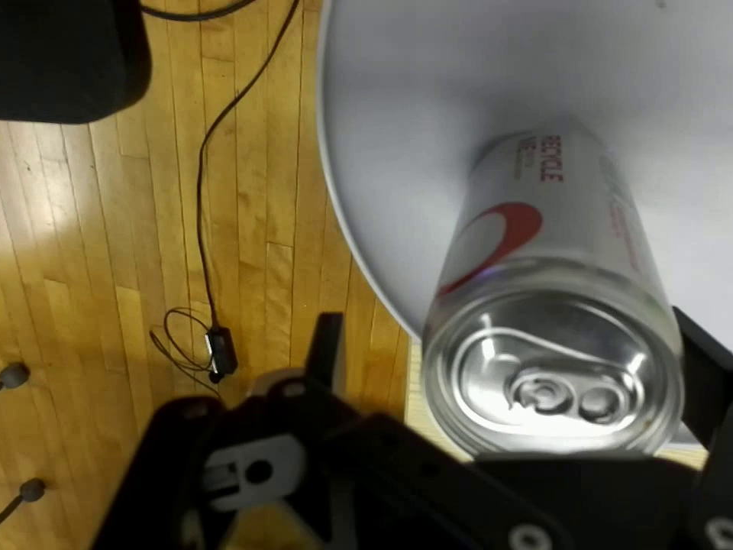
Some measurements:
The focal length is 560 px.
> What's the depth of the spot at (x=206, y=64) in this frame?
About 1058 millimetres.
> Give me the range from the camera to the spot at (x=305, y=107).
The depth is 1053 millimetres.
> Depth of the spot at (x=684, y=323) from the viewer?
Around 141 millimetres.
> Does the gap between the lens and the spot at (x=692, y=330) exceed 90 millimetres?
yes
> How far would I have to move to get from the spot at (x=239, y=205) to the spot at (x=692, y=330) in a straight line?
The distance is about 1121 millimetres.
> Estimate, in the real 3D scene, the distance from the spot at (x=194, y=202) to the spot at (x=684, y=323).
roughly 1181 millimetres
